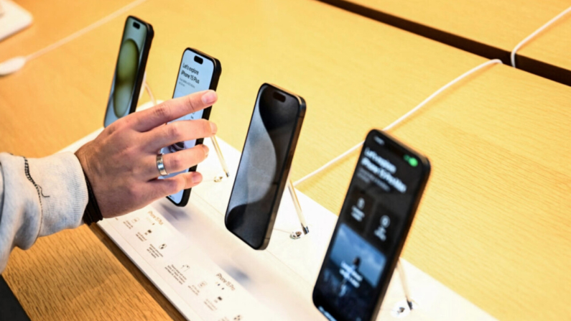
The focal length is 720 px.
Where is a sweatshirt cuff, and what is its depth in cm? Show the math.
Pixel: (59, 192)
Edge pixels: (56, 154), (62, 229)
Size in pixels = sqrt((62 - 56)^2 + (229 - 154)^2) = 75 px
Actual size ≈ 7.2 cm
Distance from the camera = focal length * actual size / size in pixels = 720 * 7.2 / 75 = 69.1 cm
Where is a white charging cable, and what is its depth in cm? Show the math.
Pixel: (398, 119)
Edge pixels: (294, 185), (498, 59)
Size in pixels = sqrt((498 - 294)^2 + (185 - 59)^2) = 240 px
Actual size ≈ 27.1 cm
Distance from the camera = focal length * actual size / size in pixels = 720 * 27.1 / 240 = 81.3 cm
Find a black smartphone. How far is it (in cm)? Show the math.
Pixel: (264, 165)
Edge pixels: (245, 243), (283, 90)
Size in pixels = sqrt((283 - 245)^2 + (243 - 90)^2) = 158 px
Actual size ≈ 14.4 cm
Distance from the camera = focal length * actual size / size in pixels = 720 * 14.4 / 158 = 65.6 cm
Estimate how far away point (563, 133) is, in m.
0.753
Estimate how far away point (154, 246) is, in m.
0.718
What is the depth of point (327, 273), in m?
0.596
